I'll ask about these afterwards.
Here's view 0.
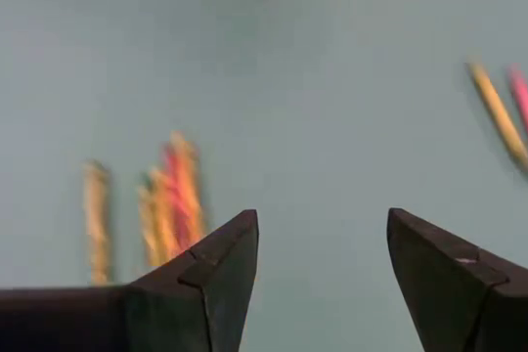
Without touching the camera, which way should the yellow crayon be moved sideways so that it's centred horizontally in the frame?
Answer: left
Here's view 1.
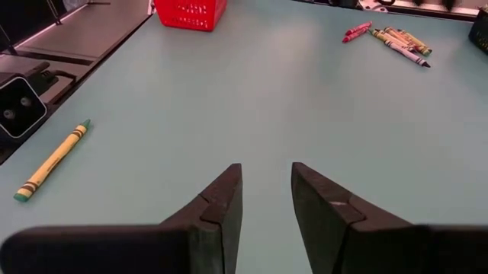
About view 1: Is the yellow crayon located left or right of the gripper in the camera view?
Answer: left
